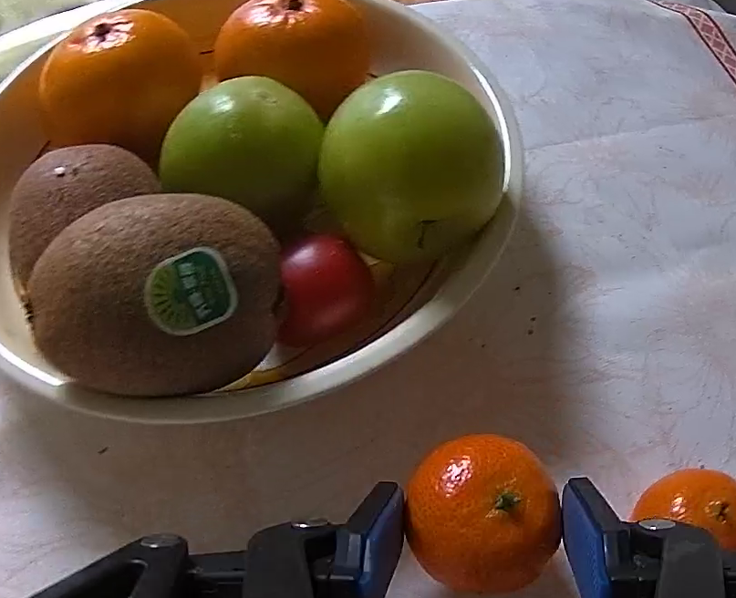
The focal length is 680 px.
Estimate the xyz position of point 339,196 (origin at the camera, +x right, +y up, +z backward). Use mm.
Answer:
(-8, 28, -185)

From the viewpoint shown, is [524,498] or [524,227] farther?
[524,227]

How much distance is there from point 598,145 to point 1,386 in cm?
24.6

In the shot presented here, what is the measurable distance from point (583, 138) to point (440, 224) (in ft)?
0.40

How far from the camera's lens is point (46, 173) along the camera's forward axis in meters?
0.18

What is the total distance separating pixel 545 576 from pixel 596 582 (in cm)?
7.9

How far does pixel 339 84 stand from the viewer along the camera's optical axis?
0.23 m

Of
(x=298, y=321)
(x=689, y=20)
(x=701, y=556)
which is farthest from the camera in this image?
(x=689, y=20)

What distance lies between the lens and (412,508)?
0.483ft

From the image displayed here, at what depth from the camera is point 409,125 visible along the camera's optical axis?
0.18 metres

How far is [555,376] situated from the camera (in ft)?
0.68

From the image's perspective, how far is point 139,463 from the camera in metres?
0.19

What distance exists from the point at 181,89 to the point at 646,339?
0.18 m

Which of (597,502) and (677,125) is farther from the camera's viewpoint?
(677,125)

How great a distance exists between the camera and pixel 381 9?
0.851 feet

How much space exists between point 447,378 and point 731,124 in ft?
0.66

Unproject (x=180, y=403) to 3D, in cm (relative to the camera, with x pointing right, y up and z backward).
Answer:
(-4.7, -2.5, -16.1)

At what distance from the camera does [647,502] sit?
0.535 feet

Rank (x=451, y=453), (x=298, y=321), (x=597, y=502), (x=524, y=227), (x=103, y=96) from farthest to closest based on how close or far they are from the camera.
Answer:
(x=524, y=227) > (x=103, y=96) > (x=298, y=321) > (x=451, y=453) > (x=597, y=502)

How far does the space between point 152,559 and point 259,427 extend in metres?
0.10

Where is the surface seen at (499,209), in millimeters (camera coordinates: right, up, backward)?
(39, 27, -200)

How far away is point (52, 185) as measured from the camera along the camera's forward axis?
7.07 inches

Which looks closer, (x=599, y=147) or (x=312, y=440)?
(x=312, y=440)
